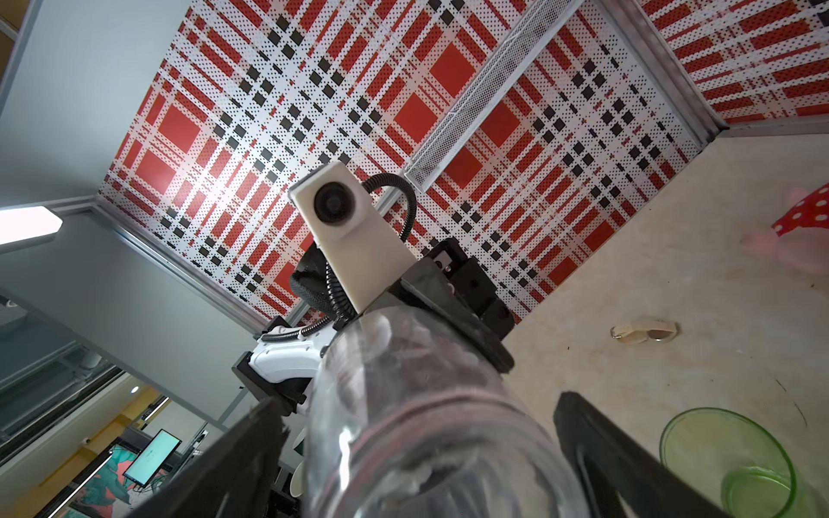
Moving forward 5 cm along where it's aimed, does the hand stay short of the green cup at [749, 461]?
yes
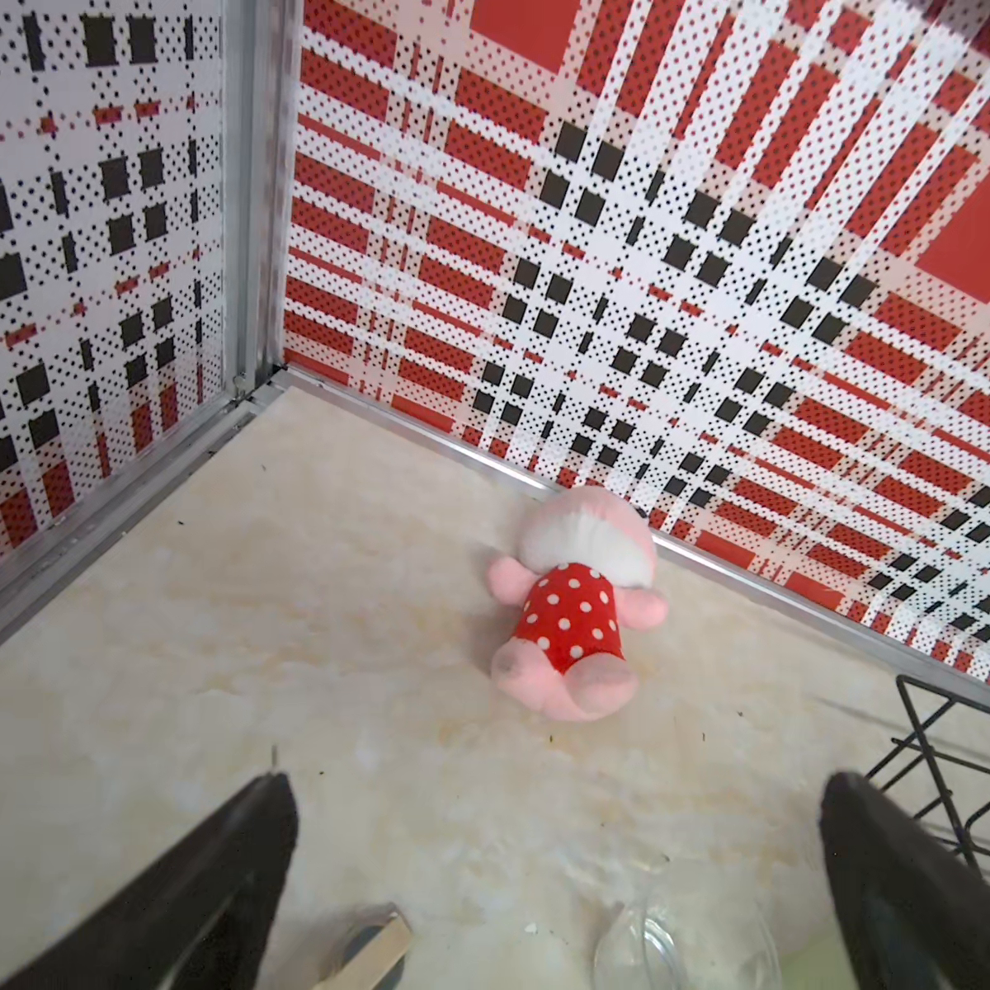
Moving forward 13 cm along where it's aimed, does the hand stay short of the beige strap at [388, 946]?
no
